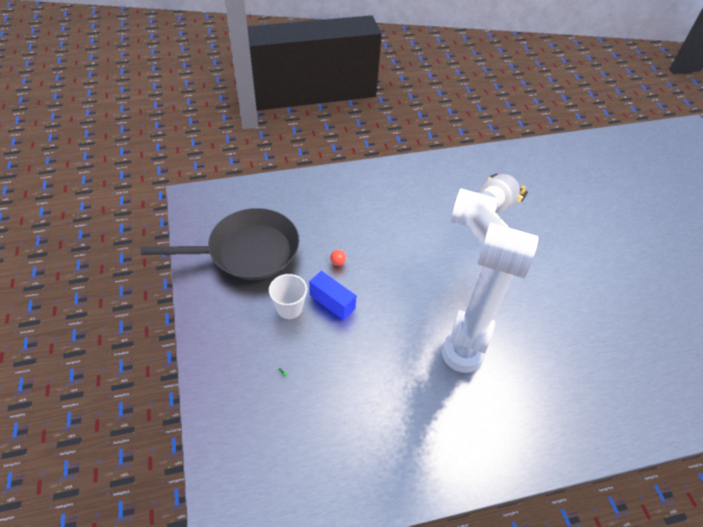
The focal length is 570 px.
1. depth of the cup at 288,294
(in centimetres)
~144 centimeters
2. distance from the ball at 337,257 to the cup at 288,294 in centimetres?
~16 centimeters
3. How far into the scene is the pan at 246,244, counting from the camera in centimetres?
~155 centimeters
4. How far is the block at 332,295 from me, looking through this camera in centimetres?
~139 centimeters
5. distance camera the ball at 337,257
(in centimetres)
~149 centimeters
